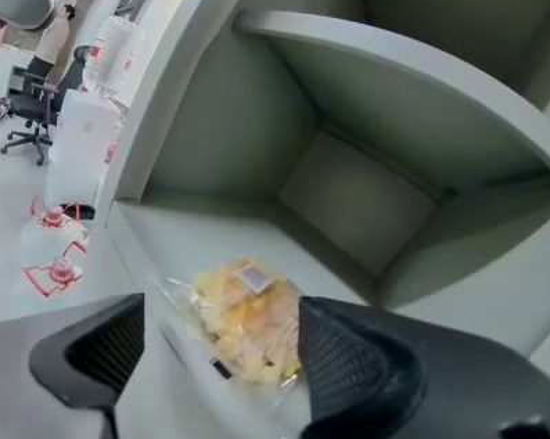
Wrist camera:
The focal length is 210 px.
Let me know the depth of the spot at 118,10. (Unit: centimetres)
142.5

Let me know the depth of the spot at 86,83. (Unit: centimetres)
66.6

What's the camera depth reading for the spot at 148,133 (centimetres)?
12.8

